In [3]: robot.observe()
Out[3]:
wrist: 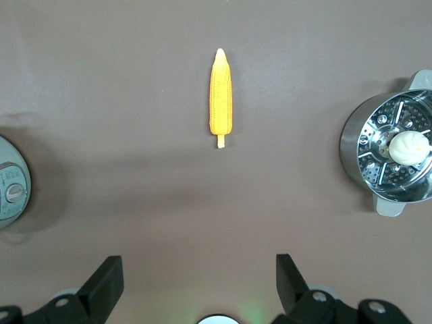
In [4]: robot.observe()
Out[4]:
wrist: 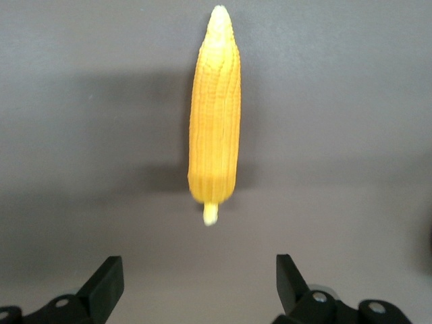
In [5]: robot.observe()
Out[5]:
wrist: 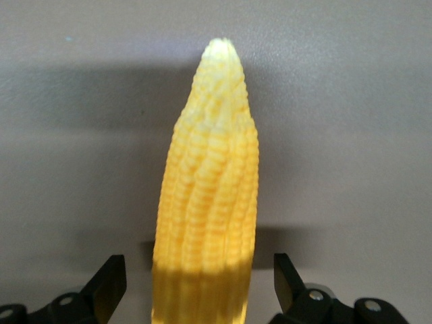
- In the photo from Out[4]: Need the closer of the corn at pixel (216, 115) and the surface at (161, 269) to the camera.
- The corn at pixel (216, 115)
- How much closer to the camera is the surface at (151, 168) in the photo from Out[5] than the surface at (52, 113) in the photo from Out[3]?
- 450 mm
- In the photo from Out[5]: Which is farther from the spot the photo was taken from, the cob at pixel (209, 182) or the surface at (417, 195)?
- The surface at (417, 195)
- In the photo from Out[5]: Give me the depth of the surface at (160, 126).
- Roughly 141 mm
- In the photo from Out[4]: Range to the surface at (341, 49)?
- Roughly 255 mm
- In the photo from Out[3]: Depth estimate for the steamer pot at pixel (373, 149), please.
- Roughly 609 mm
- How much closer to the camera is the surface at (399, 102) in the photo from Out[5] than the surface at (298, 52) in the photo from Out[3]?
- 431 mm
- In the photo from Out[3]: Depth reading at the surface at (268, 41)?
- Roughly 565 mm
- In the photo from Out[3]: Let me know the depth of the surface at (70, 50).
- Roughly 571 mm
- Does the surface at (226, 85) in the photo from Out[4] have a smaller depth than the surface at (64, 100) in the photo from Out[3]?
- Yes
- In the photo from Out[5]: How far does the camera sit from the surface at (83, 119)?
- Roughly 140 mm
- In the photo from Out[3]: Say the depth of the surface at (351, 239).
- Roughly 654 mm
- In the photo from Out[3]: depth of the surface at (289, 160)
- Roughly 615 mm
